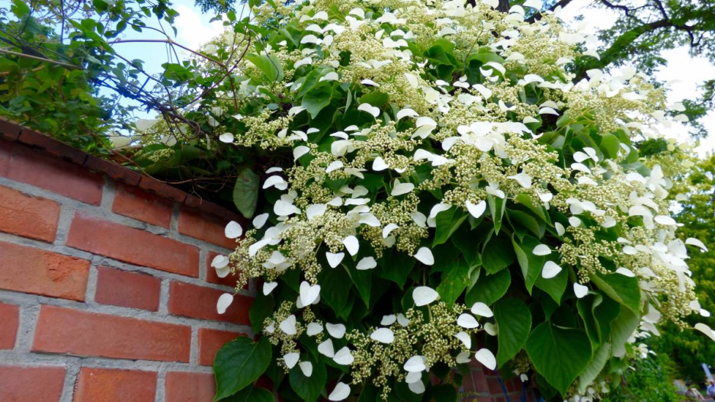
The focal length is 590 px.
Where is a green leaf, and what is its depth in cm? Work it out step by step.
Pixel: (559, 354)
Opposite edges: (536, 327), (577, 376)
Size in pixels = √((577 − 536)² + (376 − 327)²) = 64 px
Actual size ≈ 9.3 cm
Distance = focal length × actual size ÷ size in pixels = 590 × 9.3 ÷ 64 = 85.7 cm
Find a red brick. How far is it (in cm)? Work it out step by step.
Pixel: (110, 336)
Opposite edges: (36, 329), (189, 345)
Size in pixels = √((189 − 36)² + (345 − 329)²) = 154 px
Actual size ≈ 20.6 cm
Distance = focal length × actual size ÷ size in pixels = 590 × 20.6 ÷ 154 = 78.9 cm
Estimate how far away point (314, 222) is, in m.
0.853
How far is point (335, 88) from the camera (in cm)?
105.3
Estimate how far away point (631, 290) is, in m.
0.849
